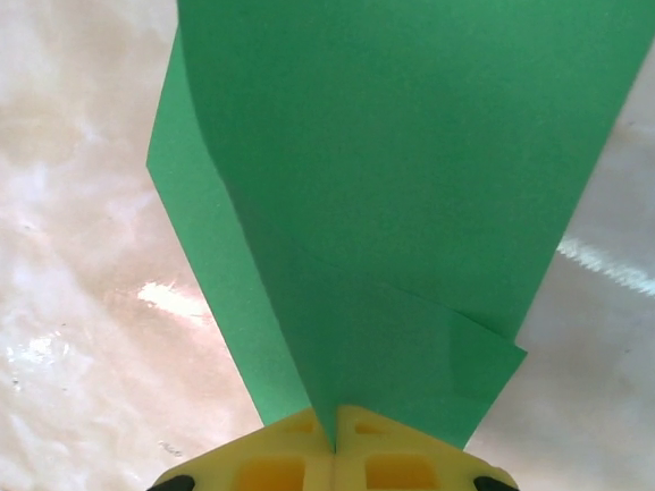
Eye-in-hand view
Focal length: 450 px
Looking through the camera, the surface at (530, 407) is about 4.0 inches away.
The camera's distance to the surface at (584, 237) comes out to 3.7 inches.
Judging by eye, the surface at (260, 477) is 2.8 inches from the camera.
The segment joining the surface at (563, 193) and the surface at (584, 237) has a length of 0.4 inches.
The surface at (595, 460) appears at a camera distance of 4.0 inches.
